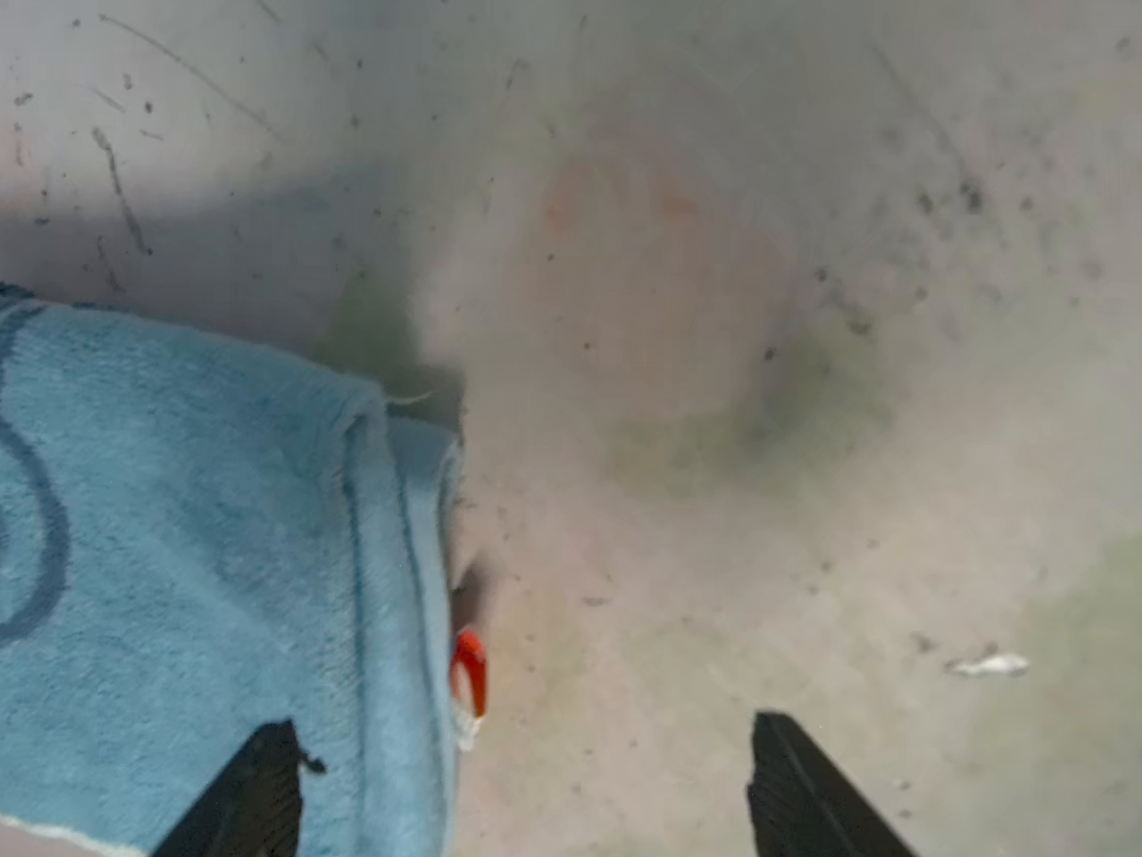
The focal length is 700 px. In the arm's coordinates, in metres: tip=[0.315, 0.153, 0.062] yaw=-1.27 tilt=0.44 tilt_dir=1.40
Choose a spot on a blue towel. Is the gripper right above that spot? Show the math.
Blue towel: pixel (188, 497)
Going straight down, the gripper lands at: (608, 553)
Error right in the image ≈ -0.075 m
Error up in the image ≈ 0.011 m
Image right, in the arm's axes = (cos(yaw), sin(yaw)) = (cos(-1.27), sin(-1.27)) = (0.296, -0.955)
Image up, in the arm's axes = (-sin(yaw), cos(yaw)) = (0.955, 0.296)
Move = error right × image right + error up × image up = -0.075 × (0.296, -0.955) + 0.011 × (0.955, 0.296) = (-0.012, 0.075) m
New position = tip + move = (0.315, 0.153) + (-0.012, 0.075) = (0.303, 0.228) m
Distance to move = √((-0.012)² + 0.075²) = 0.076 m
Lined up (within 0.02 m)? 0.076 ≥ 0.02, so no
